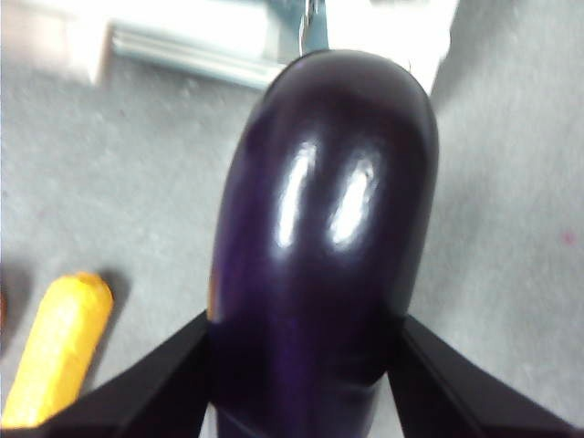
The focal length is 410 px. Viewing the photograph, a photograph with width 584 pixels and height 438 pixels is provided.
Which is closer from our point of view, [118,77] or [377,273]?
[377,273]

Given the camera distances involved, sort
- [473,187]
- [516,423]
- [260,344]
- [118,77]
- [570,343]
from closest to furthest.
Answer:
[516,423] → [260,344] → [570,343] → [473,187] → [118,77]

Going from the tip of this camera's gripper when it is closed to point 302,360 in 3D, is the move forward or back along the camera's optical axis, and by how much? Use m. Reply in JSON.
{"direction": "back", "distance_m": 0.037}

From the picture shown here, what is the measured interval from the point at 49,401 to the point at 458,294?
0.940 feet

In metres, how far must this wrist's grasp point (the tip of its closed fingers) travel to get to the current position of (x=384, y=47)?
0.190

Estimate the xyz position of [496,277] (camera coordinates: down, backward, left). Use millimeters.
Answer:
(43, -295, -141)

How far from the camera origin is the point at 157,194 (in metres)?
0.346

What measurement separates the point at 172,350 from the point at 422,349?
0.055 meters

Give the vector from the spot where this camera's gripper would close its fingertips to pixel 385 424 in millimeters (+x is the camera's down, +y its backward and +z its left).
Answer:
(106, -148, -55)

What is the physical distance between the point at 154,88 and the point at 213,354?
34.1 centimetres

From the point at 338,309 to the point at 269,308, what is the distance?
0.014 m

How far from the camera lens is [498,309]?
0.287 meters

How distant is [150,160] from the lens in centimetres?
35.8

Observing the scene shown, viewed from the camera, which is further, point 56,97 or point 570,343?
point 56,97

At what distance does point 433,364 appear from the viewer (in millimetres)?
84

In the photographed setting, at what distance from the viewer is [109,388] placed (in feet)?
0.253

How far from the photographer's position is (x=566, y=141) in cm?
32.2

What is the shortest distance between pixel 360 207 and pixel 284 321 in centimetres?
2.8

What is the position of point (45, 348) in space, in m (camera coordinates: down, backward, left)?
(0.088, -0.277, 0.170)

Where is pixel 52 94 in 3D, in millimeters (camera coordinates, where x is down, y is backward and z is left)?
(-117, -392, 234)

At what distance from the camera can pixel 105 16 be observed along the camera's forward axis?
0.339 metres

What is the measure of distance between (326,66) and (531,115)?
0.309 metres

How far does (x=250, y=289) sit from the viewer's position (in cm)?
8.6

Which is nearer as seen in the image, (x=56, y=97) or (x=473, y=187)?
(x=473, y=187)

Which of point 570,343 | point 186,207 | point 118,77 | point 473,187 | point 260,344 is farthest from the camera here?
point 118,77

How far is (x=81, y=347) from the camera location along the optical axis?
287 mm

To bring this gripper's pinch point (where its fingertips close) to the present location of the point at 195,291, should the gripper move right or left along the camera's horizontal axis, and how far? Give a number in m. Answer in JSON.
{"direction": "left", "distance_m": 0.080}
